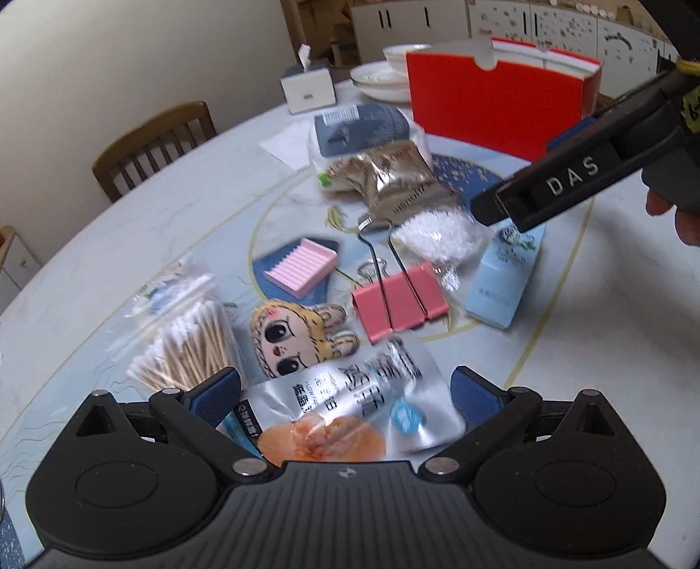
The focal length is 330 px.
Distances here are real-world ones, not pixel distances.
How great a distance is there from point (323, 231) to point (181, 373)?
0.165 metres

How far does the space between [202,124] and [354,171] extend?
3.129 feet

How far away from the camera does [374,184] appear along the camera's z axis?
0.241 metres

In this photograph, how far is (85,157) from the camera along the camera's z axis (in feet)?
2.499

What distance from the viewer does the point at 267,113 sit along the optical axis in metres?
0.564

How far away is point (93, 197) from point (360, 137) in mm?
1068

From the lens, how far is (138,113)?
2.729ft

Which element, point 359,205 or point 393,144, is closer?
point 393,144

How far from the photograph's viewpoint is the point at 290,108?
510mm

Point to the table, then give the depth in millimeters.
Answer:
[174, 184], 424 millimeters

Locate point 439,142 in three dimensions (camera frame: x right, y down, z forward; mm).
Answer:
(112, -179, 352)

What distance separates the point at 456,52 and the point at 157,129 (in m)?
0.969

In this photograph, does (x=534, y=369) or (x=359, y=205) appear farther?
(x=359, y=205)

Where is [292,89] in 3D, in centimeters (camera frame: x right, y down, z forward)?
(-9.3, -35.0, 48.3)

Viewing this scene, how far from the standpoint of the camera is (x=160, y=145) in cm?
93.9

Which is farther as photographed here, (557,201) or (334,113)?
(334,113)

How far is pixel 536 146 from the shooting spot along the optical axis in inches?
10.94

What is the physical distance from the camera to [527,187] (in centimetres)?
10.5

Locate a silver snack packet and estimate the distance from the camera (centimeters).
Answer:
(350, 407), 13.8 centimeters
